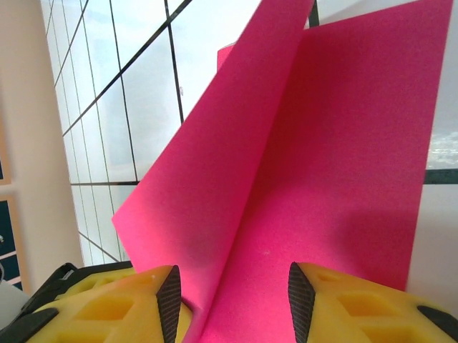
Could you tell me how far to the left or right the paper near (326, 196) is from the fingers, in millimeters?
33 mm right, approximately.
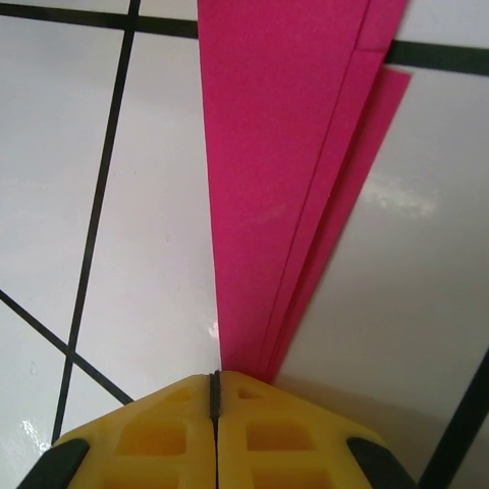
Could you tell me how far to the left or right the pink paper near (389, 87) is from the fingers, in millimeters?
30 mm right, approximately.
